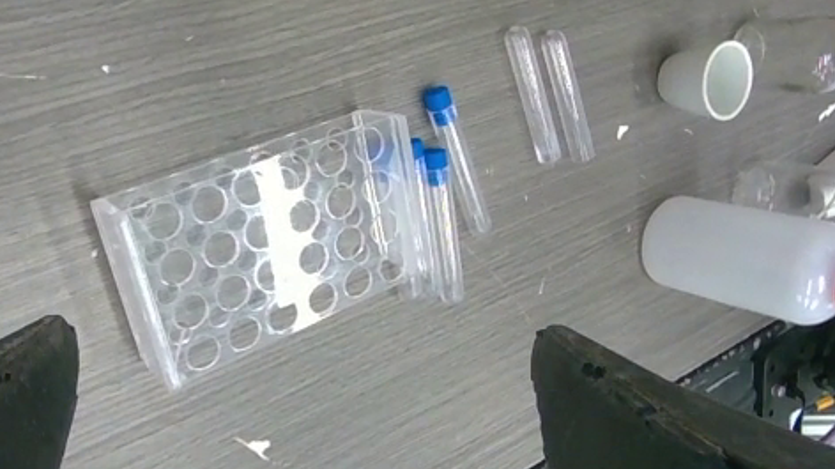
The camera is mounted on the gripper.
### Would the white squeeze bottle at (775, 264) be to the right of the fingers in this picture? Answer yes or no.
yes

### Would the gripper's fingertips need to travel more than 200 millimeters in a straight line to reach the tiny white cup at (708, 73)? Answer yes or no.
yes

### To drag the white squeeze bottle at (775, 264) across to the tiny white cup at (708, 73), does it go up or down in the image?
up

